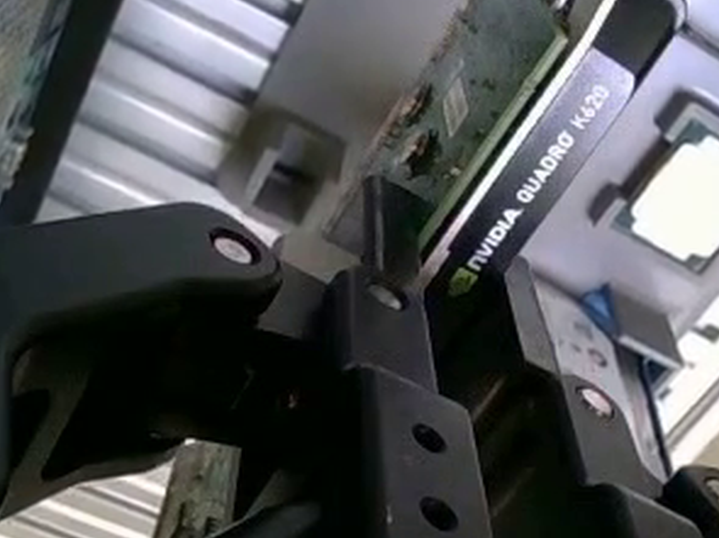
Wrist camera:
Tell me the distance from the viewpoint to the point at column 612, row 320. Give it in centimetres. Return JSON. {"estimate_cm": 40.2}
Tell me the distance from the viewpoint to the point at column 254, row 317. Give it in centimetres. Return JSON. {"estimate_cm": 11.2}
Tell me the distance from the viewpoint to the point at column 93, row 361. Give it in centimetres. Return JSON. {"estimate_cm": 9.7}
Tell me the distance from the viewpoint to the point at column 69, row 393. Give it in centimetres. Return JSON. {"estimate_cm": 9.7}
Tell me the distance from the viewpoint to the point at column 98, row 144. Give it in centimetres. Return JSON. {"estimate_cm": 40.4}
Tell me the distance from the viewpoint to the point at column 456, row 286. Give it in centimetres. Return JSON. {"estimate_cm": 13.6}
